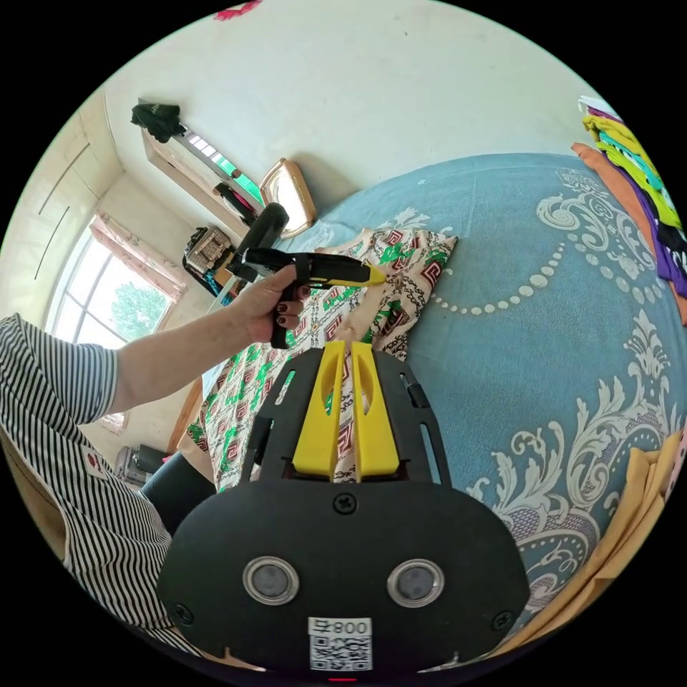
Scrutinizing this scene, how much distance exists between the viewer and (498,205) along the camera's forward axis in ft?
0.68

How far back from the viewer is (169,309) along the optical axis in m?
2.16

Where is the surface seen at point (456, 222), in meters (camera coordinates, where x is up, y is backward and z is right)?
(0.197, -0.249, 0.174)

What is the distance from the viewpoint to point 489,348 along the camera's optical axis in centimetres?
15.1

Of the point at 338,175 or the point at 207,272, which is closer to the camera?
the point at 338,175

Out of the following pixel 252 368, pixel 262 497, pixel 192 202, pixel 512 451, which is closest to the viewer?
pixel 262 497

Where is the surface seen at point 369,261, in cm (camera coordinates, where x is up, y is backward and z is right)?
(15.9, -34.3, 4.3)

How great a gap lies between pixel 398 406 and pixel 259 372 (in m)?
0.38

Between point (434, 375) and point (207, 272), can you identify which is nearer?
point (434, 375)

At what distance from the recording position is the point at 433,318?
20.4cm

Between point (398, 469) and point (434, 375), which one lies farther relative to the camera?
point (434, 375)

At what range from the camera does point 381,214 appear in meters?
0.41

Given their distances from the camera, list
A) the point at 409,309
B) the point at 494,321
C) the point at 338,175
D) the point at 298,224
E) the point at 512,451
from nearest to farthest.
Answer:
the point at 512,451 < the point at 494,321 < the point at 409,309 < the point at 338,175 < the point at 298,224

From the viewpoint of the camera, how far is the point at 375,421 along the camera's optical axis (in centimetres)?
7.3

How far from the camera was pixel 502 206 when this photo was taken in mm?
203

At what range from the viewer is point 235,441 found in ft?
1.04

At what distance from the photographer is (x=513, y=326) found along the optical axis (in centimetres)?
14.2

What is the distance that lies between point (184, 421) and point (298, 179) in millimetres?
3530

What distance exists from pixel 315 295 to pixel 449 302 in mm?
275

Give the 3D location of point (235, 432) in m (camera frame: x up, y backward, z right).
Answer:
(-0.160, -0.331, -0.213)

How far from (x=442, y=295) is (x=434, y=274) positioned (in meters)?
0.03

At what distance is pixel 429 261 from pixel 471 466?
0.23m

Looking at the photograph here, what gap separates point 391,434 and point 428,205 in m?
0.43
